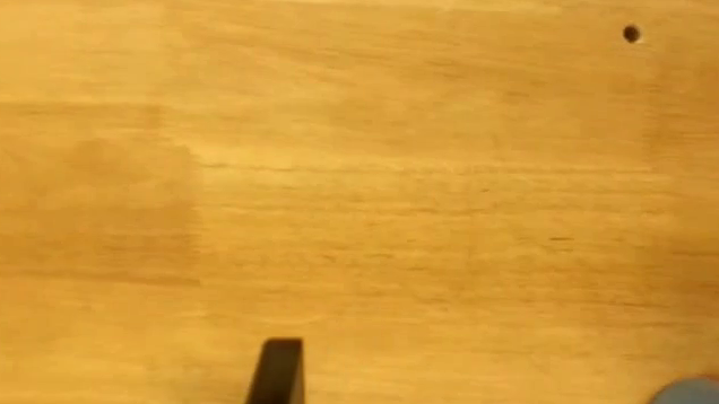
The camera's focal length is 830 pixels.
In this image, the depth of the spot at (198,46) is roughly 17.6 in.
In this image, the depth of the spot at (331,368) is roughly 17.9 in.
The spot at (400,240) lies at roughly 17.6 in from the camera.
